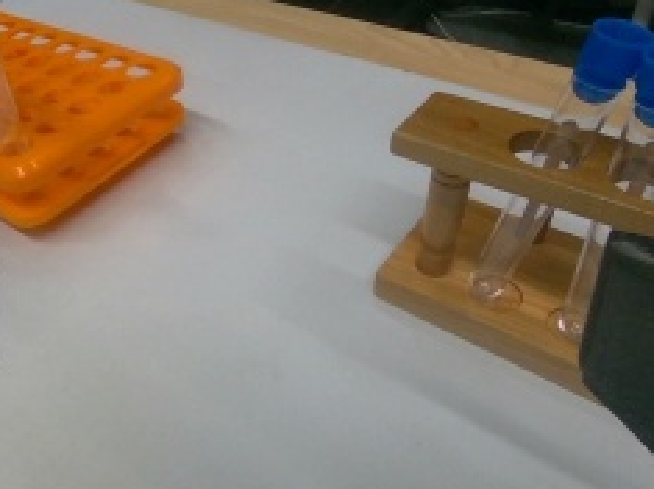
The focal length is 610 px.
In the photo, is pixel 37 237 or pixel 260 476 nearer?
pixel 260 476

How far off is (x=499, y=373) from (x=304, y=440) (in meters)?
0.080

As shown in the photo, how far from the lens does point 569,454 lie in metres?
0.223

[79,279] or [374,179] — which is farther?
[374,179]

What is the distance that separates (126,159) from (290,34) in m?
0.245

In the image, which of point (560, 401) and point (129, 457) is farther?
point (560, 401)

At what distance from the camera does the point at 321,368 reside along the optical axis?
24.4 cm

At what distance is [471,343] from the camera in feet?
0.838

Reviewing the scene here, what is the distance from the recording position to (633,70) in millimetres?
178

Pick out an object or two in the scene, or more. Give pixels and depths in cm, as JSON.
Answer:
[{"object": "wooden rack", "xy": [594, 181], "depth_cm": 19.4}]

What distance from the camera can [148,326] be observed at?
10.05 inches

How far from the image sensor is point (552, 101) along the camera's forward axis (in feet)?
1.408

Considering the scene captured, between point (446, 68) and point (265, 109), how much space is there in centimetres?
15.7

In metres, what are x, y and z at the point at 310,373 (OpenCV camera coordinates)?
(-0.007, 0.051, 0.242)

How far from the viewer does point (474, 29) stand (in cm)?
188.7

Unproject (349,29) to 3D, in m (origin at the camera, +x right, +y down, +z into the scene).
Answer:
(0.018, -0.184, 0.517)

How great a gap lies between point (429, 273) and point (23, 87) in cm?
24.2

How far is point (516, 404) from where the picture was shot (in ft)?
0.776
